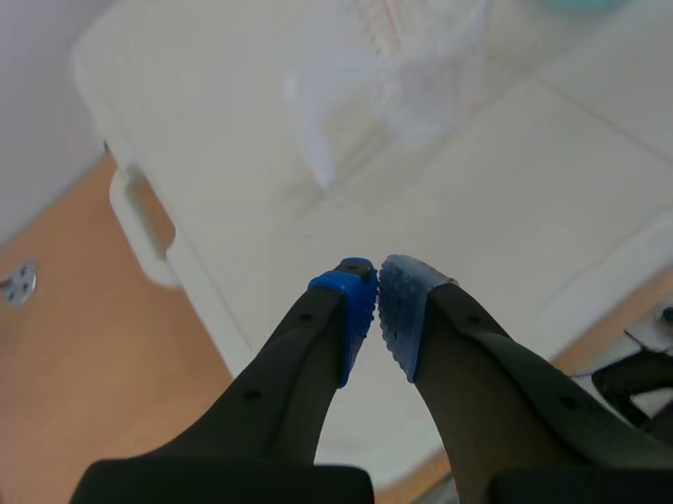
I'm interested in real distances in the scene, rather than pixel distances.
What's the length of the vector from pixel x=232, y=265 to pixel x=36, y=42?
=> The actual distance between pixel x=232, y=265 and pixel x=36, y=42 is close to 0.551 m.
From the camera's point of view, is pixel x=392, y=311 or pixel x=232, y=265 farther away?
=> When pixel x=232, y=265 and pixel x=392, y=311 are compared by camera distance, the farther is pixel x=232, y=265.
From the camera's point of view, how much farther is pixel x=14, y=319 than pixel x=303, y=78?
=> Compared with pixel x=303, y=78, pixel x=14, y=319 is farther from the lens by 0.332 m.
How much distance separates the camera from pixel x=545, y=245?
=> Looking through the camera, pixel x=545, y=245 is about 0.235 m away.
Checking: how far is pixel x=36, y=42 from my camera right now?
=> The photo places pixel x=36, y=42 at a depth of 0.581 m.
